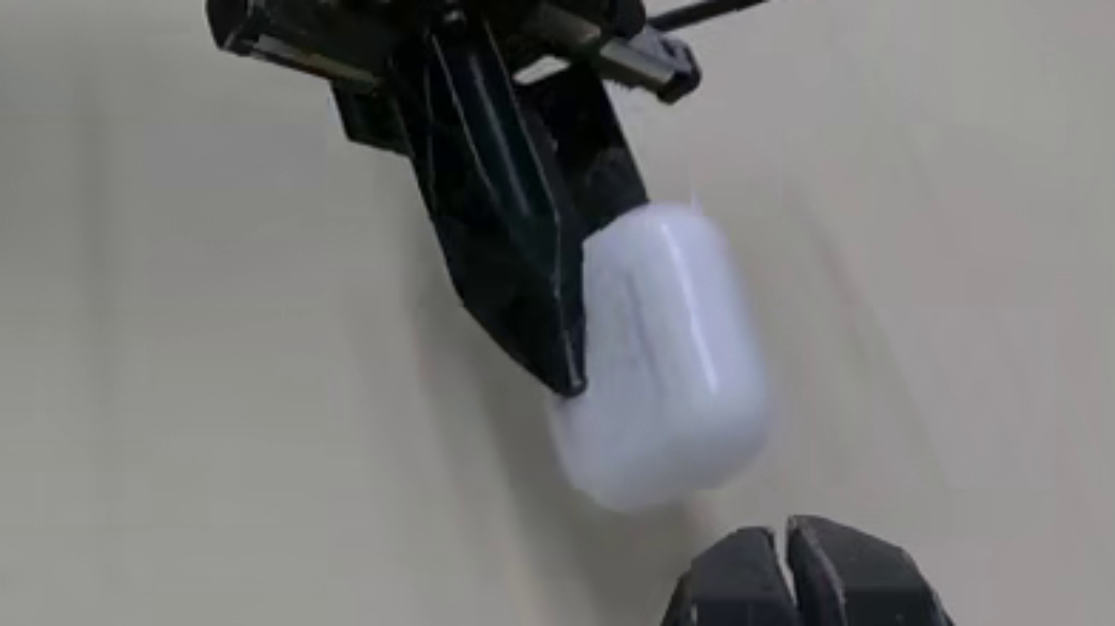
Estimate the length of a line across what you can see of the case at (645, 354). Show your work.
Physical size ≈ 5.0 cm
Opposite edges: (609, 227), (685, 495)
Size in pixels = √((685 − 609)² + (495 − 227)²) = 279 px
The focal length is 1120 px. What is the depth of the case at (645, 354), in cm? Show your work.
Distance from the camera = focal length × physical size / size in pixels = 1120 × 5.0 / 279 = 20.1 cm
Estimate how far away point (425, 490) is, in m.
0.278
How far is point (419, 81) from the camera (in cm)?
20.4
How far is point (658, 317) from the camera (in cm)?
19.3
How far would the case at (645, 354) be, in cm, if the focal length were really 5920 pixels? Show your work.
Distance from the camera = focal length × physical size / size in pixels = 5920 × 5.0 / 279 = 106.1 cm
